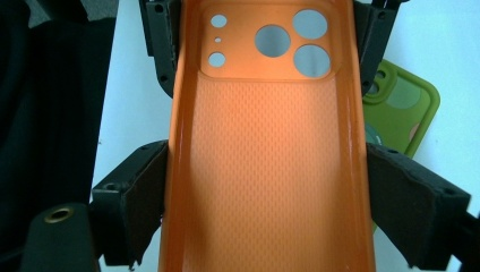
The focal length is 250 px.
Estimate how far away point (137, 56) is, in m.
0.206
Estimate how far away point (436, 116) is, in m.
0.192
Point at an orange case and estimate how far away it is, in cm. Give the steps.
Location: (267, 212)
Opposite edges: (170, 136), (363, 136)
Span in the image = 363 - 170 = 193 px
Actual span ≈ 6.6 cm
Depth = focal length · actual span / span in the image = 250 · 6.6 / 193 = 8.5 cm
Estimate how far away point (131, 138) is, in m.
0.186
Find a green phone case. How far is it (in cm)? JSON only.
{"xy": [402, 99], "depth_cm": 18.5}
